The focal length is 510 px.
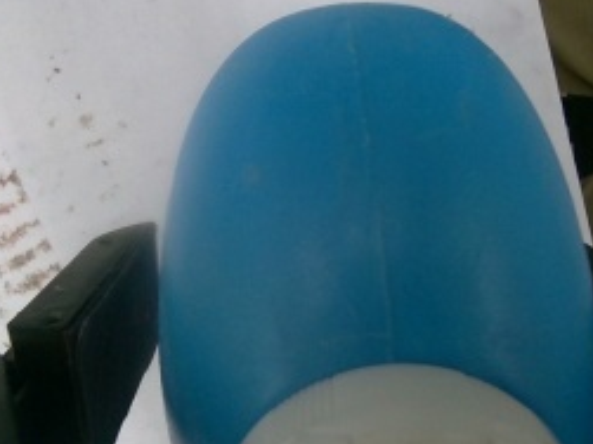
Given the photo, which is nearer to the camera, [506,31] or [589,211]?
[506,31]

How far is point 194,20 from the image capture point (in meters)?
0.21

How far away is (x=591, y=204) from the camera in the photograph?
1.301 feet

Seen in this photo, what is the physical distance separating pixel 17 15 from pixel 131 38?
4.9 cm

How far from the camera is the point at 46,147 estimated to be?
0.727ft

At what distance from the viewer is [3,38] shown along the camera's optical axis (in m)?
0.21

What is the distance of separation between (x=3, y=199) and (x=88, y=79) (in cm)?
6.8

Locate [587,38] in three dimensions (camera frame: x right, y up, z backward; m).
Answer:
(0.191, 0.121, -0.341)

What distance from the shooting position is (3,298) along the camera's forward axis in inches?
9.35

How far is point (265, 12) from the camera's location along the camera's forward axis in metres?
0.21

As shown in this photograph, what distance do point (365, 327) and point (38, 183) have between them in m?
0.20

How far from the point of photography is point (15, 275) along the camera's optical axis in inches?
9.24

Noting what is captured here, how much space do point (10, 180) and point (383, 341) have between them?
0.21 m

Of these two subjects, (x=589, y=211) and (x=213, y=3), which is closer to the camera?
(x=213, y=3)

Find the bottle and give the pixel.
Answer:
[376, 209]

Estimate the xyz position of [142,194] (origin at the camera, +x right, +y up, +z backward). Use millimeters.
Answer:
(-68, 12, -226)

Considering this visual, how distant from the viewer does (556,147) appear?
0.22m
